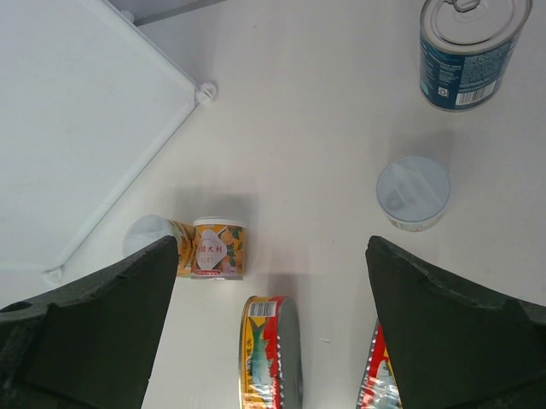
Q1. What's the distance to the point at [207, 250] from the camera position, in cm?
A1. About 39.1 centimetres from the camera.

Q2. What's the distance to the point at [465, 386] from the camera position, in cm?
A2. About 7.3 centimetres from the camera.

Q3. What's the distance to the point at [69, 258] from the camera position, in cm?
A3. About 56.7 centimetres from the camera.

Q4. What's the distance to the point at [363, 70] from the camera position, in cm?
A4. About 43.9 centimetres from the camera.

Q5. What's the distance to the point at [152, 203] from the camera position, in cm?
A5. About 52.6 centimetres from the camera.

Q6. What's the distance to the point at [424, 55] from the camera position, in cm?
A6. About 33.3 centimetres from the camera.

